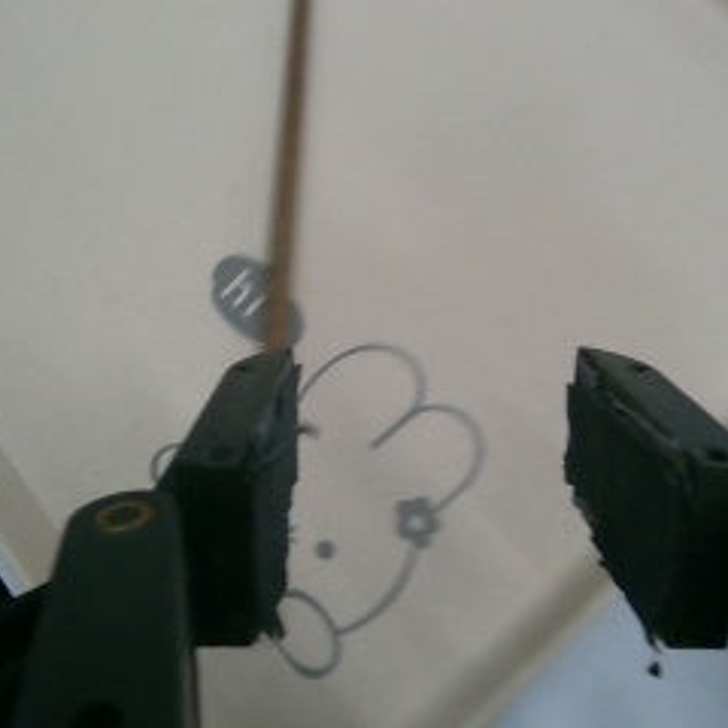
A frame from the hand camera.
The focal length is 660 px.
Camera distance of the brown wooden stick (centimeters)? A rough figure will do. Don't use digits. Eighteen centimetres.
